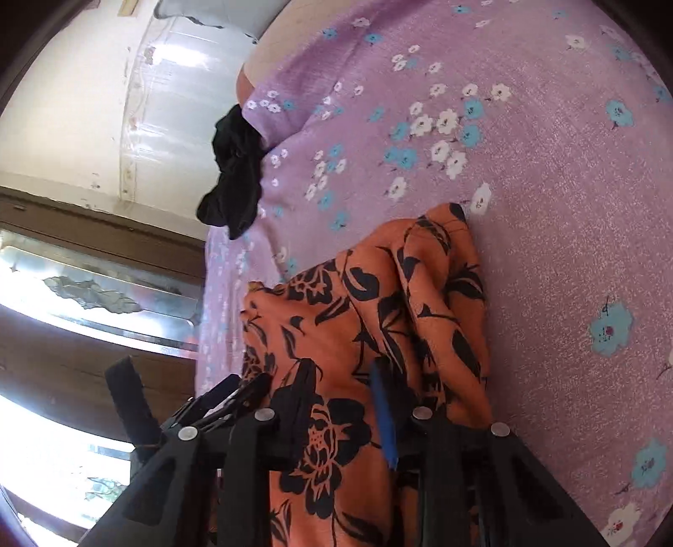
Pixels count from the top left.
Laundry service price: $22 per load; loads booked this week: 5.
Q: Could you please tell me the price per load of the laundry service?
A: The laundry service costs $22 per load.
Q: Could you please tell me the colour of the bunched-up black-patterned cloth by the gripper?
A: The cloth is orange with a black pattern.
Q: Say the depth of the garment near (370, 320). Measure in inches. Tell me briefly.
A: The distance between the lens and the garment near (370, 320) is 4.6 in.
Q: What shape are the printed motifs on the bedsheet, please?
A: Small flower shapes
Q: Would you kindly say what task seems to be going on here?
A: Picking up or handling cloth
